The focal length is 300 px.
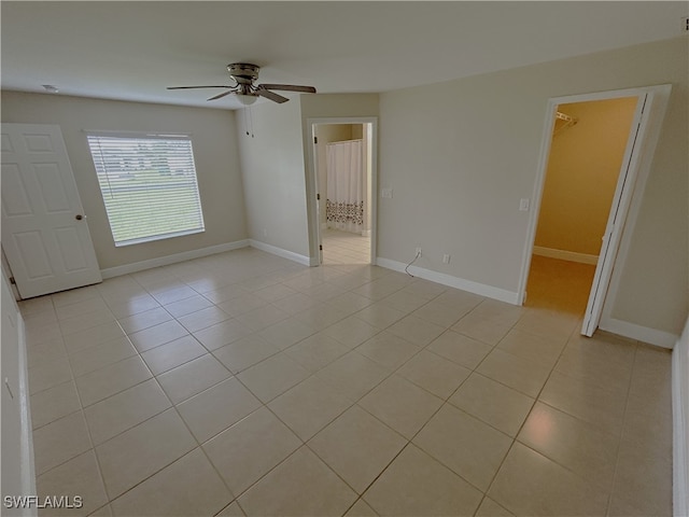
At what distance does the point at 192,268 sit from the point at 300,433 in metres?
3.78

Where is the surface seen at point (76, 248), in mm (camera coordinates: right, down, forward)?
(-3624, -139, 4047)

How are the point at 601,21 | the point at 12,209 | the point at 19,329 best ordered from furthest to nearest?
the point at 12,209
the point at 19,329
the point at 601,21

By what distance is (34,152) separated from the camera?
3.60 meters

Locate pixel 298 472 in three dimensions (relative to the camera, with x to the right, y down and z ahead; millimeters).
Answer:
(-253, 1181, 1650)

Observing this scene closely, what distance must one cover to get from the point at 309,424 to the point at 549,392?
1729 millimetres

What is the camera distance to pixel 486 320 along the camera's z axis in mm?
3111

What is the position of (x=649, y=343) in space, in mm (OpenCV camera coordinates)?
(2744, 760, 2686)

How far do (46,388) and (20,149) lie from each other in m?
3.01

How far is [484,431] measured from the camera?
187 cm

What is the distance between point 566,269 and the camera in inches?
175

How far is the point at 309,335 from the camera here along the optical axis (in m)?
2.91

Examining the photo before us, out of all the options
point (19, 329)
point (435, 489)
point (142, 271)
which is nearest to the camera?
point (435, 489)

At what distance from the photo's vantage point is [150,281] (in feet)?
14.2

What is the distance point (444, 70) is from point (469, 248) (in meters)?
1.95

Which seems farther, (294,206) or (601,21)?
(294,206)

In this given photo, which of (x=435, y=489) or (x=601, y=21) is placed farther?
(x=601, y=21)

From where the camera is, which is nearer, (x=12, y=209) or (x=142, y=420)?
(x=142, y=420)

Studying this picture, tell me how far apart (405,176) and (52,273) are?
4.81 m

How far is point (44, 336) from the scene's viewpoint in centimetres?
296

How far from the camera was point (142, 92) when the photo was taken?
3.64 metres

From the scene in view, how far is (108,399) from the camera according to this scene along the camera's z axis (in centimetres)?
217

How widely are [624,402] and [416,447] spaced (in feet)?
5.06
